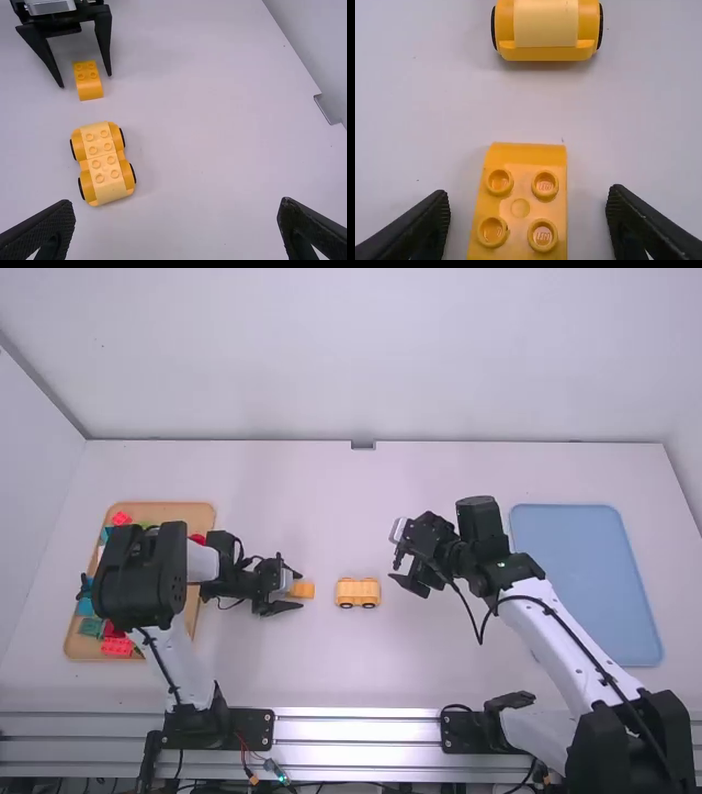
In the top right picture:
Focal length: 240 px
Centering the tool tip on the studded block at [523, 201] calls for a sideways translation of 2 millimeters left.
